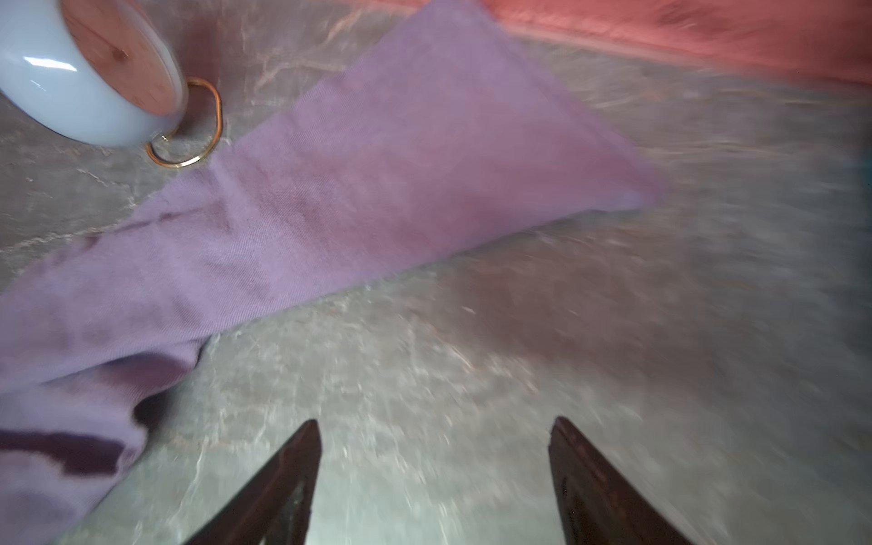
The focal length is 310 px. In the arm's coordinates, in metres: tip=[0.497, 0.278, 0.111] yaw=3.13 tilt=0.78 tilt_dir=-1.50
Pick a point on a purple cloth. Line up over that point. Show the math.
Purple cloth: at (437, 150)
Going straight down, the gripper lands at: (439, 406)
Gap right in the picture ≈ 0.000 m
Gap up in the picture ≈ 0.160 m
Picture right, in the arm's axes = (cos(yaw), sin(yaw)) = (cos(3.13), sin(3.13)) = (-1.000, 0.012)
Picture up, in the arm's axes = (-sin(yaw), cos(yaw)) = (-0.012, -1.000)
Move = gap right × picture right + gap up × picture up = 0.000 × (-1.000, 0.012) + 0.160 × (-0.012, -1.000) = (-0.002, -0.160) m
Target = tip + move = (0.497, 0.278) + (-0.002, -0.160) = (0.495, 0.118) m
Length of the move = √((-0.002)² + (-0.160)²) = 0.160 m
Lined up already (within 0.02 m)? 0.160 ≥ 0.02, so no
